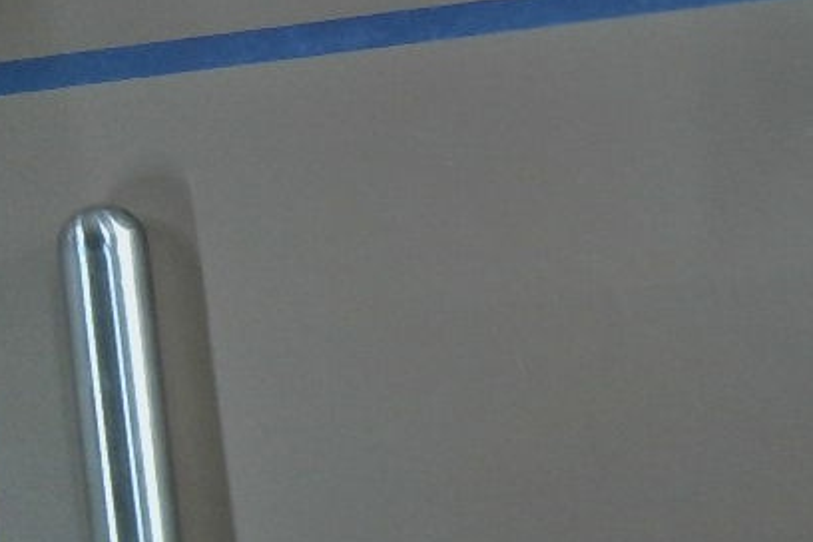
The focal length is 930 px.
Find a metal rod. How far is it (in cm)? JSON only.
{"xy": [100, 246], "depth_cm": 26.1}
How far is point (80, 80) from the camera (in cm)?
27.6
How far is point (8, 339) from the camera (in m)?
0.282
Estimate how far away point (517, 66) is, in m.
0.264
